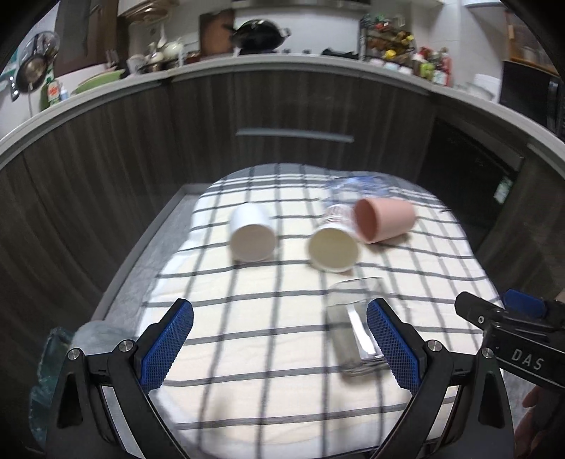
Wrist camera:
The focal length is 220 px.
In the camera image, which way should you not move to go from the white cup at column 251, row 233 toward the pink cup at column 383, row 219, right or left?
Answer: left
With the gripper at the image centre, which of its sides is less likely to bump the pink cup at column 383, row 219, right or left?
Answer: left
